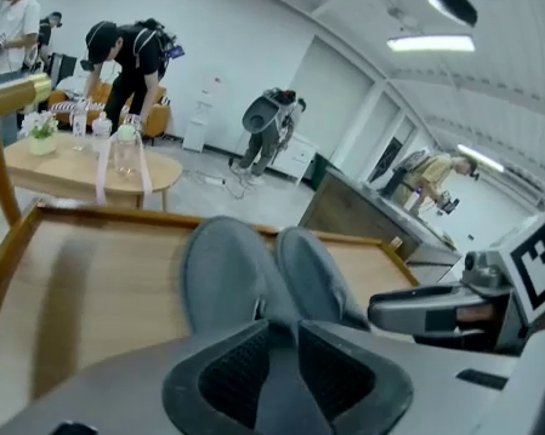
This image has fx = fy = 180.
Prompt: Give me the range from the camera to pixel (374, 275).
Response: 0.31 meters.

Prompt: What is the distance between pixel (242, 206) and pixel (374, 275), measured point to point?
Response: 1.53 meters.

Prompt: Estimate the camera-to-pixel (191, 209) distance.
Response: 1.38 meters.

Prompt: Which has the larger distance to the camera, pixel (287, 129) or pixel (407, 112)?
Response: Pixel (407, 112).

